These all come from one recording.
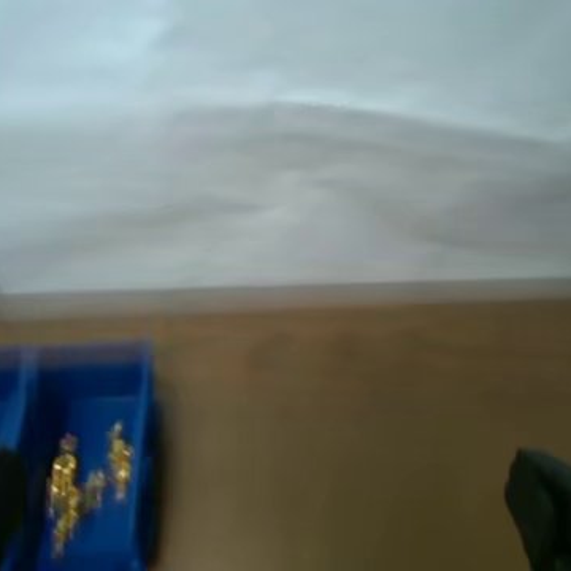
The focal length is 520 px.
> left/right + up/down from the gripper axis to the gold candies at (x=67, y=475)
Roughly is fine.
17 centimetres left, 26 centimetres down
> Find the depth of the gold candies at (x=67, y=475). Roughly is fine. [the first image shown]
42 centimetres
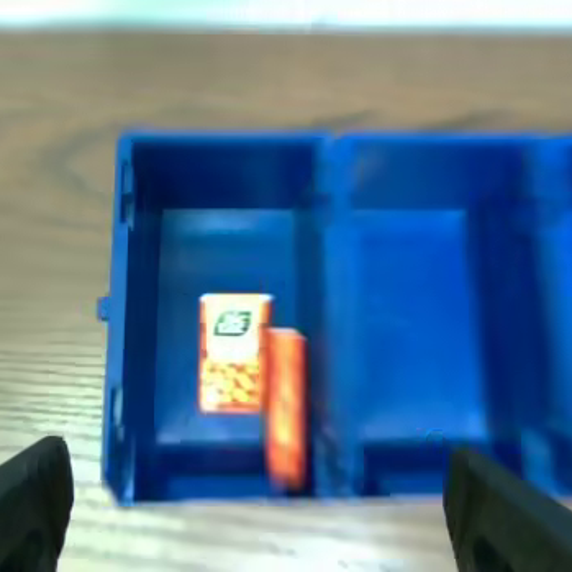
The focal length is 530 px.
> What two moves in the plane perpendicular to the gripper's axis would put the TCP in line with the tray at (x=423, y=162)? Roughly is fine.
7 centimetres right, 1 centimetre up
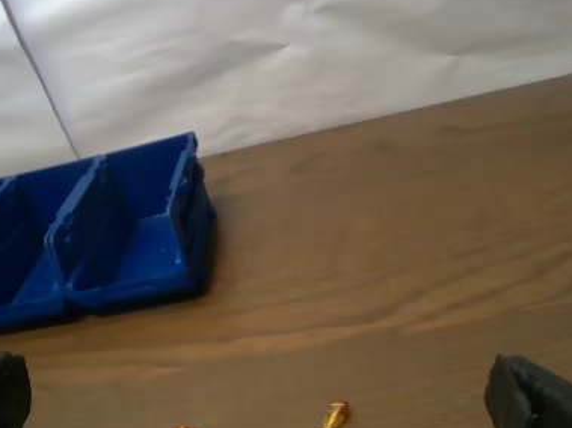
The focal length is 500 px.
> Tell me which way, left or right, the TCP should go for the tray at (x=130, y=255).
left
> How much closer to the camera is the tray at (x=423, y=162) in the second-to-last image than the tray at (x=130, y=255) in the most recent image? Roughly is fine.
21 centimetres
